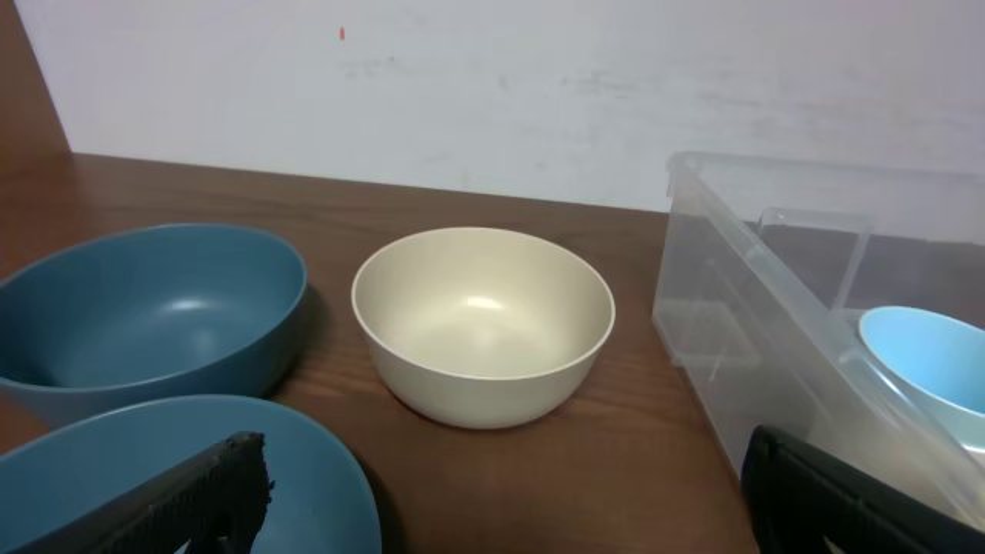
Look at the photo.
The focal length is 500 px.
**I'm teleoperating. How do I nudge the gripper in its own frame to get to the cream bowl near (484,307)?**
left: 0.4 inches, down: 4.7 inches and forward: 10.6 inches

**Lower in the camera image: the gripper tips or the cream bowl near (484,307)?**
the gripper tips

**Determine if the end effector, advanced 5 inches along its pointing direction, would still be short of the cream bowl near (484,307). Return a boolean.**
true

